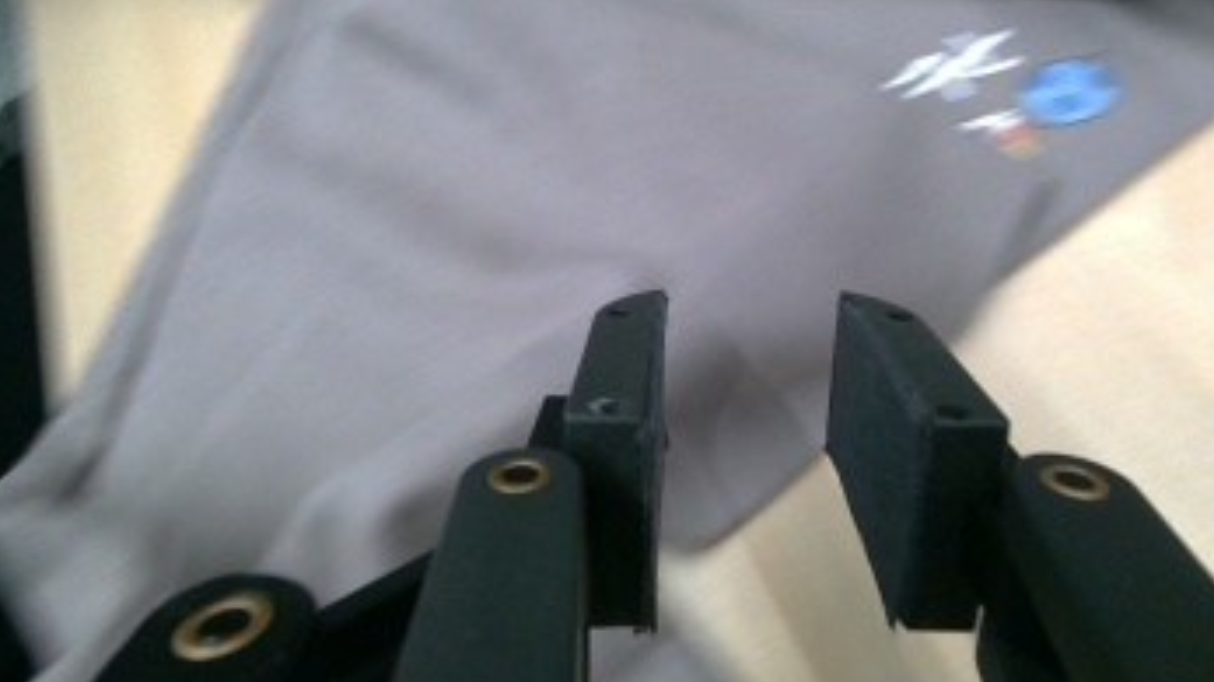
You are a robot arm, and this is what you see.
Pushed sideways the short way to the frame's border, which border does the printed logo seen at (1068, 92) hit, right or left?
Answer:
right
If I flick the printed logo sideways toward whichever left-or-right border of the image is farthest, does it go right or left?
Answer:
left
